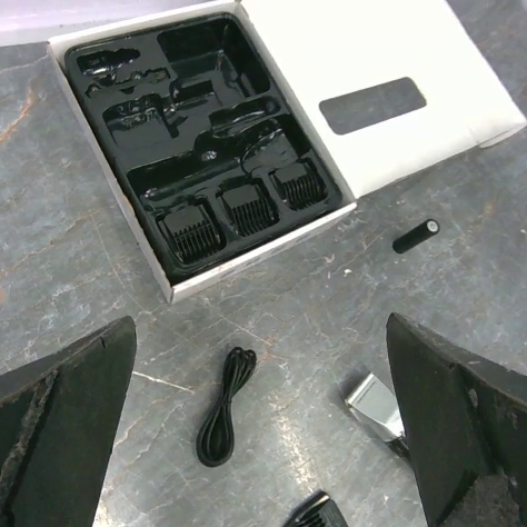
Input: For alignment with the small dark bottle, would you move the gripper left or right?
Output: right
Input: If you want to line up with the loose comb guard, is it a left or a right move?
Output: right
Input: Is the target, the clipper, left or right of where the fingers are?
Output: right
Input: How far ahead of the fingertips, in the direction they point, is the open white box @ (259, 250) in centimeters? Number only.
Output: 19.2
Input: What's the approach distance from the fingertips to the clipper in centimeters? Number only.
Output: 8.5
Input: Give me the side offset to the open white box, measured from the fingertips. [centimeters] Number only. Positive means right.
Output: -0.3
